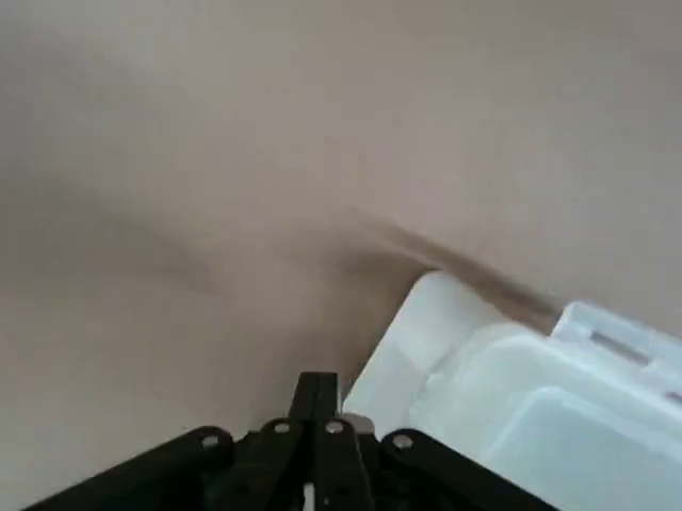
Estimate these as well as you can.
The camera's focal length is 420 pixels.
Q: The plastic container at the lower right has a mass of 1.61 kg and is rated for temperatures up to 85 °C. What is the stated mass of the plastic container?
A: The stated mass of the plastic container is 1.61 kg.
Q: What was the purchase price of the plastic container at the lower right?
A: Cannot be determined from the photo.
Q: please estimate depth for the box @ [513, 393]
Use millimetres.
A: 162 millimeters
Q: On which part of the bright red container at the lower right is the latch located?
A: The container at the lower right is whitish and translucent rather than bright red.
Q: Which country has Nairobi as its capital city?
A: Nairobi is the capital city of Kenya.
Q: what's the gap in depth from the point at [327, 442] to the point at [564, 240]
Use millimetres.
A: 189 millimeters
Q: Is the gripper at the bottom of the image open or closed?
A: It appears closed.
